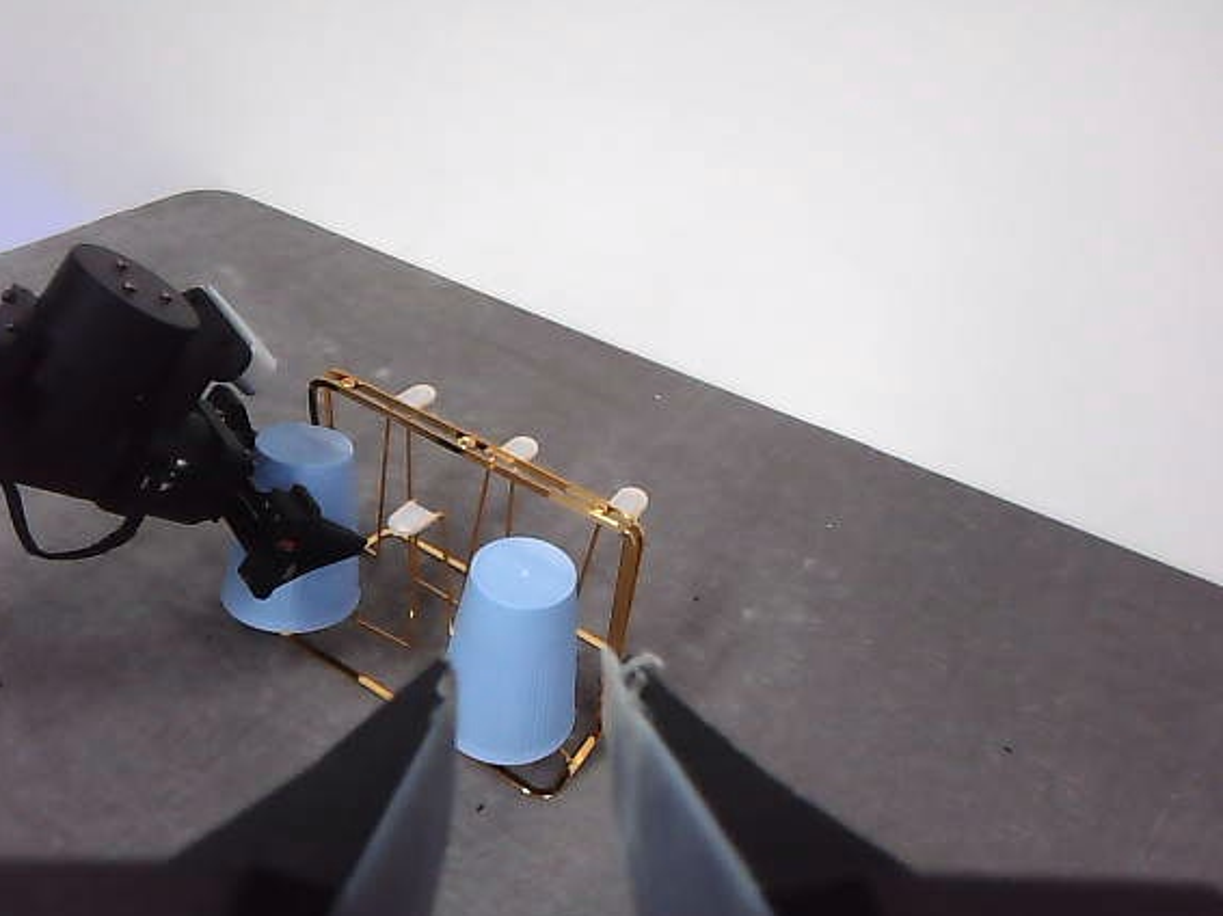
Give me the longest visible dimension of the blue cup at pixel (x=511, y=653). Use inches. ~5.0 inches
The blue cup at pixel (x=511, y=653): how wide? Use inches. ~2.6 inches
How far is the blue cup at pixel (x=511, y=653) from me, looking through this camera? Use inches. ~19.5 inches
